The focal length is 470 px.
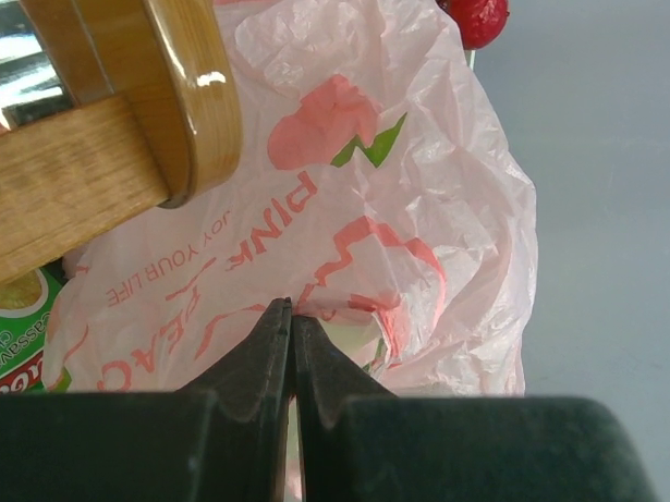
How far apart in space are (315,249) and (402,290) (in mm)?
31

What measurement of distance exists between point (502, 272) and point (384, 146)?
6.3 centimetres

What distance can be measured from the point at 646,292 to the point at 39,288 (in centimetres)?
59.7

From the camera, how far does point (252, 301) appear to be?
15.4cm

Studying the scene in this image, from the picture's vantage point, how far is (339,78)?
182 mm

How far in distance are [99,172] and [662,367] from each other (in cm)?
63.8

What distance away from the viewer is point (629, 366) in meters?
0.567

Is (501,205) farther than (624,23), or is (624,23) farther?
(624,23)

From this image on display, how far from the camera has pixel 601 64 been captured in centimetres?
56.5

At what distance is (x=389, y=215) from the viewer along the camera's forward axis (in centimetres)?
15.9

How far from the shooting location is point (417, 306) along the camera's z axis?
0.147m

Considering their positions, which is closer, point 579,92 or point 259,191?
point 259,191

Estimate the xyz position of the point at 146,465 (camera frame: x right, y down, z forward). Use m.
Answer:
(-0.012, 0.014, 0.030)

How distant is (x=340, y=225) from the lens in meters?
0.155

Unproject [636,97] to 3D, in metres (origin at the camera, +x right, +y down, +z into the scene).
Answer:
(0.333, -0.170, 0.546)

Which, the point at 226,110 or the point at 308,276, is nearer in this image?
the point at 226,110

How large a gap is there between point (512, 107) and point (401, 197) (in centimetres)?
53.8

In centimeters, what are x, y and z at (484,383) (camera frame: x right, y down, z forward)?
(5.5, 4.9, 17.7)

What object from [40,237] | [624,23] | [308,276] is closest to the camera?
[40,237]

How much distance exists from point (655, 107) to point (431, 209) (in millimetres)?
504

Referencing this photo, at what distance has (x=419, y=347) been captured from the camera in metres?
0.148

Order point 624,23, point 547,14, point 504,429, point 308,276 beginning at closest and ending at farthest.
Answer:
point 504,429
point 308,276
point 624,23
point 547,14

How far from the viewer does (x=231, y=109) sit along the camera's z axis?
76 millimetres
